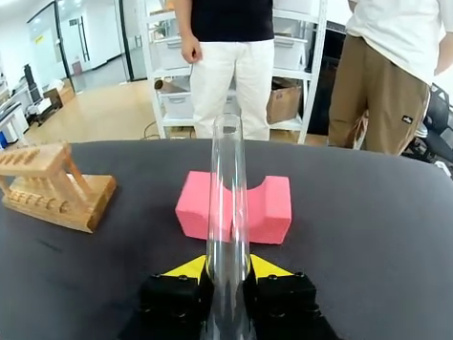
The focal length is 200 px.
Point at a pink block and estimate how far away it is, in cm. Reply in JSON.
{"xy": [270, 198], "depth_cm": 14.5}
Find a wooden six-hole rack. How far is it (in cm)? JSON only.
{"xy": [71, 200], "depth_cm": 14.6}
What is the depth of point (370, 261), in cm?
14.6
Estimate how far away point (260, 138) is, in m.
1.137
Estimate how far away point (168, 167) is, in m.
0.226
